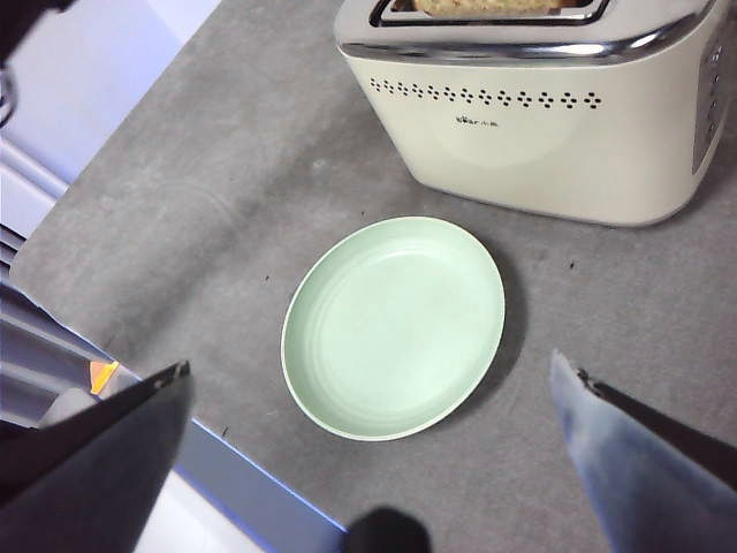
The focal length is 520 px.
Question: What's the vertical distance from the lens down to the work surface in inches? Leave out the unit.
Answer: 14.8

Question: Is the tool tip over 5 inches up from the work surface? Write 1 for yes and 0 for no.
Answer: 1

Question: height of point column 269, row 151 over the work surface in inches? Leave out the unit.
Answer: 0.0

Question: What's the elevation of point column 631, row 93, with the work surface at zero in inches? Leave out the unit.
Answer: 5.8

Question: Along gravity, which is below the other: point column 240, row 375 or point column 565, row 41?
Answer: point column 240, row 375

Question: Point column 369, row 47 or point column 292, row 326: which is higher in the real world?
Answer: point column 369, row 47

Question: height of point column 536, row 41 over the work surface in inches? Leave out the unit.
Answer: 7.1

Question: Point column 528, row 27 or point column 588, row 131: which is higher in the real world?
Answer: point column 528, row 27

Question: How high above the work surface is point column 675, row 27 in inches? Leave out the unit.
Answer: 7.0

